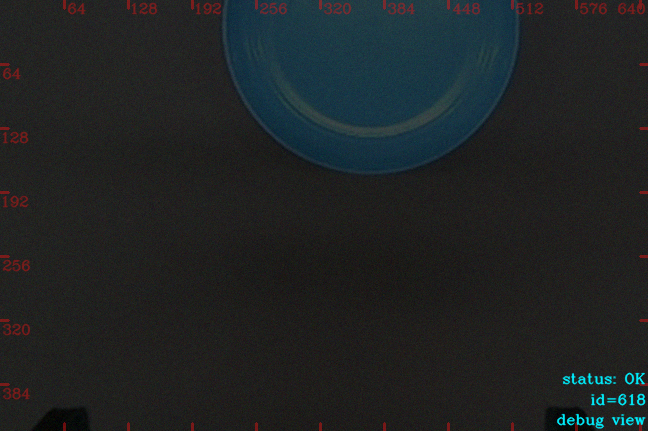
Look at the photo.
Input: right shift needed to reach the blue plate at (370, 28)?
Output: Yes
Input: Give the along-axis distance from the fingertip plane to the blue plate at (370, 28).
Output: 37.5 cm
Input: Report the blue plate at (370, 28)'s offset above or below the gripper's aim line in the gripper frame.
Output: Up by 10.2 cm
